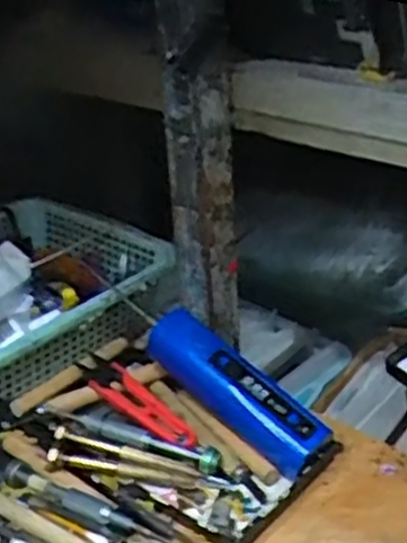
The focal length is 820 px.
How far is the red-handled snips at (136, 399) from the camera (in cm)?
53.6
